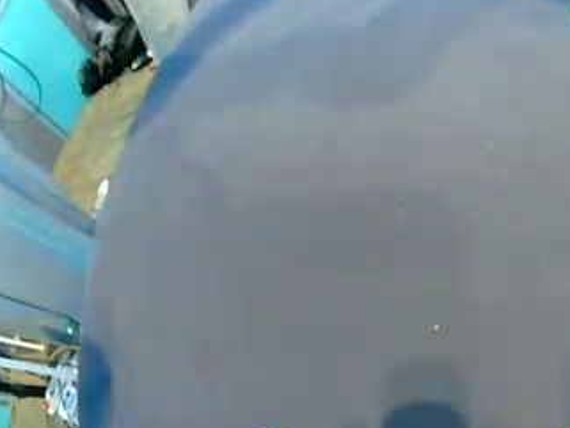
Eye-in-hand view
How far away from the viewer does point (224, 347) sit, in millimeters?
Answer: The range from the camera to point (224, 347) is 311mm.
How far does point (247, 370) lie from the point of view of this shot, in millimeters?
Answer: In this image, the depth of point (247, 370) is roughly 294mm.
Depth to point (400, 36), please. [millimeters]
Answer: Point (400, 36) has a depth from the camera of 416mm.
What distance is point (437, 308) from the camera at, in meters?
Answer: Along the camera's viewing axis, point (437, 308) is 0.259m out.
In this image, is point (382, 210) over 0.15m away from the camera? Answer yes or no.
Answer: Yes.
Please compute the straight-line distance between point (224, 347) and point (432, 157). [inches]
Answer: A string stretched from point (224, 347) to point (432, 157) would measure 9.8in.
